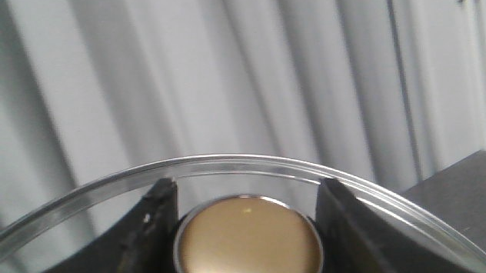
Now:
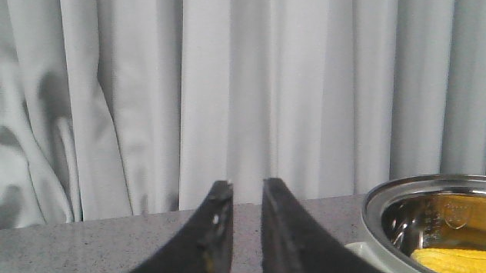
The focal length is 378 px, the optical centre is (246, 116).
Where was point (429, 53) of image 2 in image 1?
[336, 82]
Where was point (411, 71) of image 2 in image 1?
[323, 103]
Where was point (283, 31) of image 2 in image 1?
[181, 109]
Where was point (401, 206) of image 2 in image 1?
out of view
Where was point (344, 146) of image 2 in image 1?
hidden
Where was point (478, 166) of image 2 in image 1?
[407, 170]
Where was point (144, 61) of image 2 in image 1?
[25, 196]
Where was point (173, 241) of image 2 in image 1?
on the gripper
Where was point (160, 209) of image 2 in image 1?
out of view
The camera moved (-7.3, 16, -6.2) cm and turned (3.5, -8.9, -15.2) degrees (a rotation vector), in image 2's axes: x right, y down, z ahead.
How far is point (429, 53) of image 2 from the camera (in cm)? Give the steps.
Match in image 1: (336, 82)
Lens distortion: small
Corrected for the turn = (336, 82) rotated by (-3.5, 8.9, 15.2) degrees = (403, 138)
Shift in y = 138 - 53 = 85 px
Pixels from centre = 138 - 116 = 22 px
Depth = (focal length × move down - pixels from centre × move ahead) / shift = (378 × 16 - 22 × (-6.2)) / 85 = (6048 - (-136.4)) / 85 = 6184.4 / 85 = 72.8 cm
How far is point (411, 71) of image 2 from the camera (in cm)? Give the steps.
Match in image 1: (323, 103)
Lens distortion: small
Corrected for the turn = (323, 103) rotated by (-3.5, 8.9, 15.2) degrees = (384, 155)
Shift in y = 155 - 71 = 84 px
Pixels from centre = 155 - 116 = 39 px
Depth = (focal length × move down - pixels from centre × move ahead) / shift = (378 × 16 - 39 × (-6.2)) / 84 = (6048 - (-241.8)) / 84 = 6289.8 / 84 = 74.9 cm
